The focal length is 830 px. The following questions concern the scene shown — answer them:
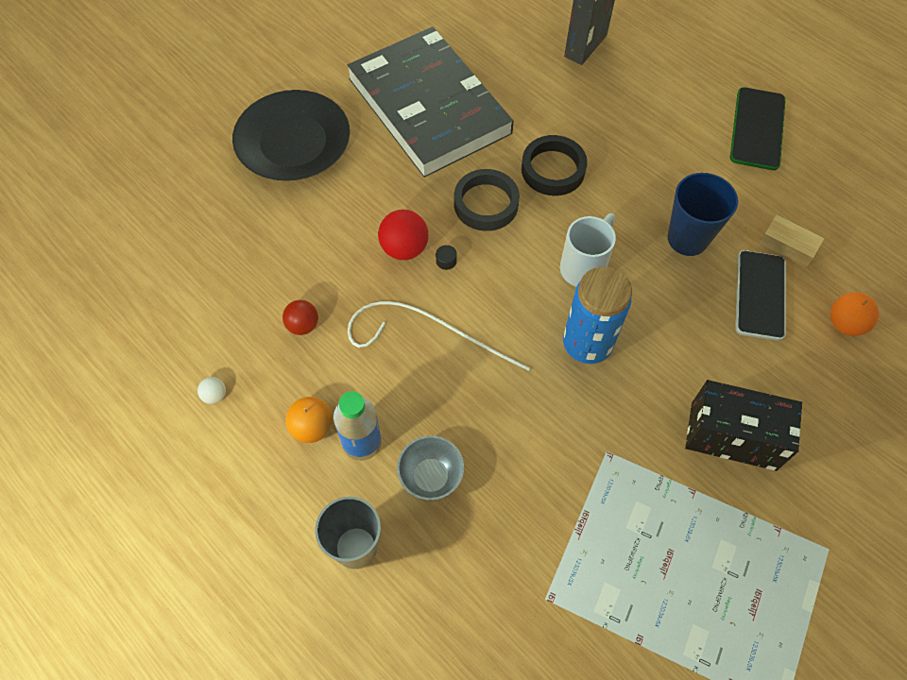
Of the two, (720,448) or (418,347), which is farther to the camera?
(418,347)

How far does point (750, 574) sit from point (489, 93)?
0.814 meters

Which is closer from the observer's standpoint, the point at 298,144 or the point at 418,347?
the point at 418,347

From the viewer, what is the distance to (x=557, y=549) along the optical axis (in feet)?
3.400

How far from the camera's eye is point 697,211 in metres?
1.235

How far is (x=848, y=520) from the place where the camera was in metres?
1.055

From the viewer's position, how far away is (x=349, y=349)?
116.1 centimetres

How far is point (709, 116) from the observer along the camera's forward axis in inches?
53.50

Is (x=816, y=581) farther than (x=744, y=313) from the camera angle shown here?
No

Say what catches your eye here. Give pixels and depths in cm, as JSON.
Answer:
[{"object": "bottle", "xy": [357, 426], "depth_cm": 99.7}, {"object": "ball", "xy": [402, 234], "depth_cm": 116.9}]

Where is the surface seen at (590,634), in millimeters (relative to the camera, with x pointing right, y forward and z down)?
(163, 991, 351)

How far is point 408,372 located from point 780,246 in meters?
0.579

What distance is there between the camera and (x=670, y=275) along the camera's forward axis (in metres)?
1.220

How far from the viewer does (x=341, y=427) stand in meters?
1.003

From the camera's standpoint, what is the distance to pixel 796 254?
3.989ft

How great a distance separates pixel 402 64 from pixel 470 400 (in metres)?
0.595

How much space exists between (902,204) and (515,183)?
1.967 feet

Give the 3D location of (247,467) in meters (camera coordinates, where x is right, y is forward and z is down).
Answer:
(-0.269, 1.082, 0.167)
